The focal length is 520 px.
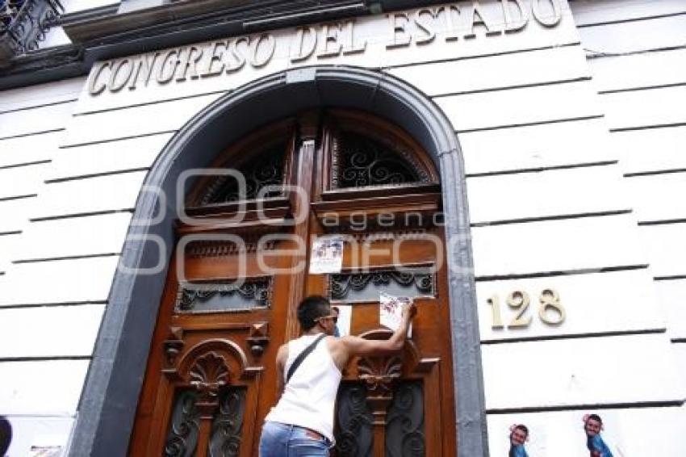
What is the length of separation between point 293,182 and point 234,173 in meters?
0.77

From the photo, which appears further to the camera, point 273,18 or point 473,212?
point 273,18

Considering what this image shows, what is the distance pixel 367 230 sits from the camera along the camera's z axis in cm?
466

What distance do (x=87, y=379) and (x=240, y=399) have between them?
1.19 m

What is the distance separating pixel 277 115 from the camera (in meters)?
5.48

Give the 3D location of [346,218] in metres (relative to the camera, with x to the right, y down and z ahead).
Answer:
(0.03, -0.09, 4.70)

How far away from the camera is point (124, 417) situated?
4.18 m

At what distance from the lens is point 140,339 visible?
176 inches

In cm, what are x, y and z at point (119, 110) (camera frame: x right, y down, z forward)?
(-236, -125, 554)

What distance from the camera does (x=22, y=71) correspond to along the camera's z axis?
21.5 feet

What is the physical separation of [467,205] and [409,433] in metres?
1.74

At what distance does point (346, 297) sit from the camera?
4387 millimetres

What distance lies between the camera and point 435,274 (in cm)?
428

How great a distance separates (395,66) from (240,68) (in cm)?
164

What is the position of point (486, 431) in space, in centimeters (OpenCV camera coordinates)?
(89, 126, 324)

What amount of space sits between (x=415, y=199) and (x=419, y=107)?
0.81 m

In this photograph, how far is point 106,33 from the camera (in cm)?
612

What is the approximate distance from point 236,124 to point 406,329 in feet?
9.43

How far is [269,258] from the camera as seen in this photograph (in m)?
4.74

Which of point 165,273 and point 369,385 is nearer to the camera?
point 369,385

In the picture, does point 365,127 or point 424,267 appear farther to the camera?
point 365,127
